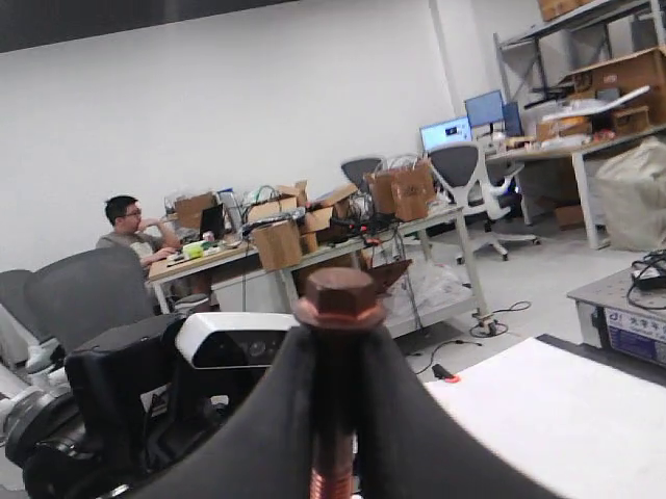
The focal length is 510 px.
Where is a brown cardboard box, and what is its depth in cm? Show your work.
Position in the image: (278, 239)
Opposite edges: (273, 225), (285, 267)
Size in pixels = √((285 − 273)² + (267 − 225)²) = 44 px
Physical size ≈ 19.2 cm
Depth = focal length × physical size / size in pixels = 510 × 19.2 / 44 = 222.5 cm
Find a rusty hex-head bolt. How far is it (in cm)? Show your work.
Position in the image: (340, 295)
Opposite edges: (340, 268), (340, 329)
Size in pixels = 329 − 268 = 61 px
Physical size ≈ 1.3 cm
Depth = focal length × physical size / size in pixels = 510 × 1.3 / 61 = 10.9 cm
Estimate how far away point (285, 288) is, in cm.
232.5
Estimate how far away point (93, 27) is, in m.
3.48
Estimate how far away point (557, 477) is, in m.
0.52
